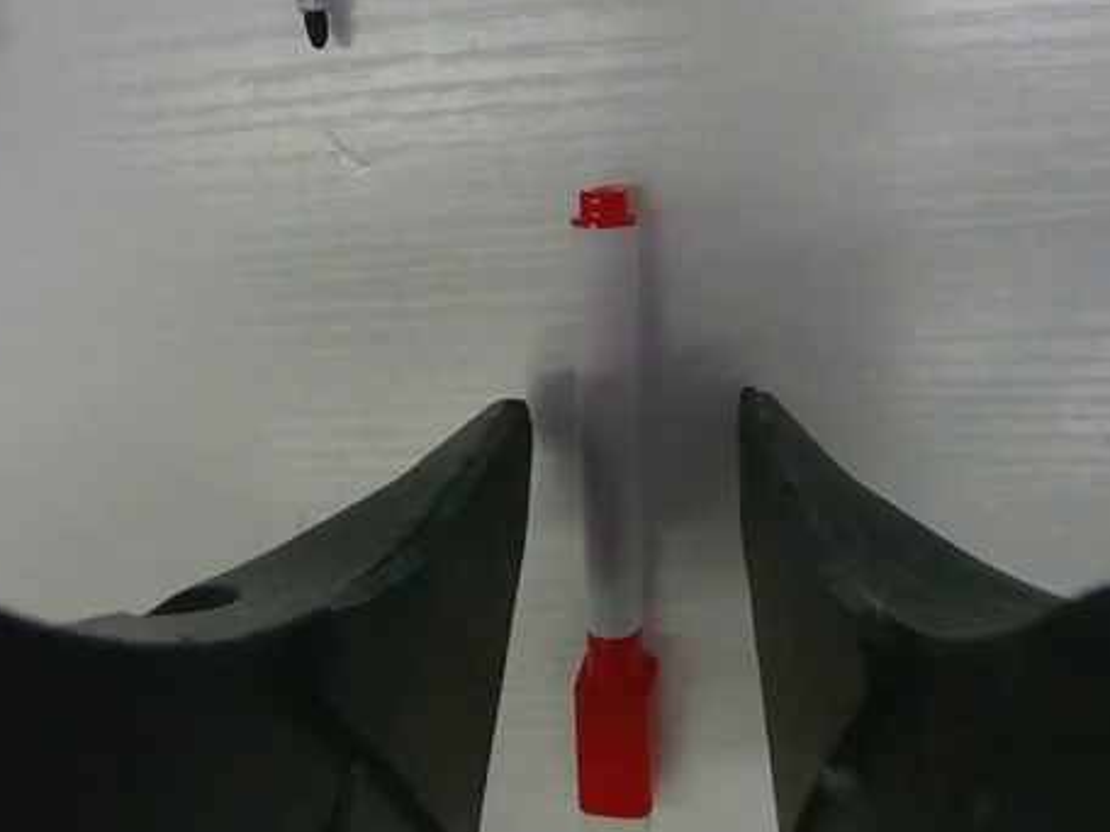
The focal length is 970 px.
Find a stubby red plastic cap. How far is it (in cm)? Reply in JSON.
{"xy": [617, 699], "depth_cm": 15.7}
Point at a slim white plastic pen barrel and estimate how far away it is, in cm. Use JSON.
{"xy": [609, 409], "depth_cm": 15.0}
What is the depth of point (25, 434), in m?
0.17
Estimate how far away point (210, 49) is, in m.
0.15
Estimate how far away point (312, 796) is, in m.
0.06
